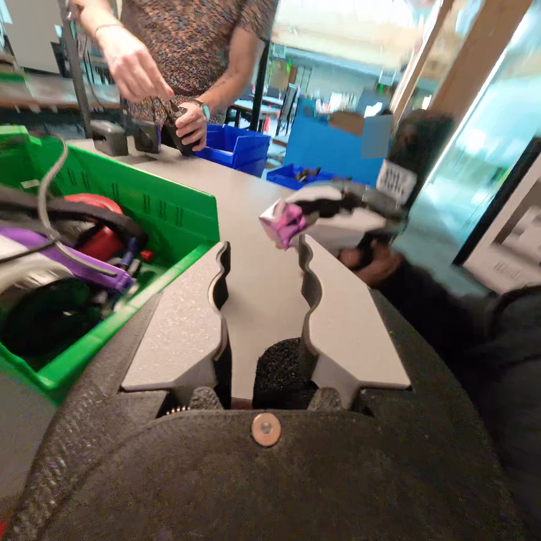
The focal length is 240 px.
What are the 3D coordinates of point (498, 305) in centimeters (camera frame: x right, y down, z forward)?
(29.1, 4.4, 31.6)

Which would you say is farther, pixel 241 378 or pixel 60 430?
pixel 241 378

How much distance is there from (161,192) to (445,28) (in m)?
6.215

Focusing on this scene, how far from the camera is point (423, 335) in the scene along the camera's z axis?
31.2cm

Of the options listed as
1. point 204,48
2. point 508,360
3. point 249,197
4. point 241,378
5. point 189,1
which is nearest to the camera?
point 241,378

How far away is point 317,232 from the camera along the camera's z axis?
0.181 m

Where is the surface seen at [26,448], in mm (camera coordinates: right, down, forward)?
(-155, 112, 151)

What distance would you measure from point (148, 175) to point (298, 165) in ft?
2.349

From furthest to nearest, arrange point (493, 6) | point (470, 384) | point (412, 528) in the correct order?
1. point (493, 6)
2. point (470, 384)
3. point (412, 528)

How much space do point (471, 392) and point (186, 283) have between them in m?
0.312

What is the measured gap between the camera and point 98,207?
0.253m

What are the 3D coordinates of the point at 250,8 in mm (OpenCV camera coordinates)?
(-60, -781, 700)

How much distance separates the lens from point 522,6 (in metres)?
1.028

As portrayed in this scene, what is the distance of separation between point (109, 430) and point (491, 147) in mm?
5012

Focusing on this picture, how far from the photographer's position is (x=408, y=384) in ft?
0.206

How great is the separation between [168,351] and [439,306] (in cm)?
34.3

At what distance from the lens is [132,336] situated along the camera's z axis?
0.075 metres

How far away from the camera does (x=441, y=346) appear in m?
0.311

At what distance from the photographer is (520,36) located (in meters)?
3.552

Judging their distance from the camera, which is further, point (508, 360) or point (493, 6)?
point (493, 6)

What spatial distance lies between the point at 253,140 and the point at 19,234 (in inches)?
28.60

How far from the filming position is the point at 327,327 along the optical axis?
0.078m
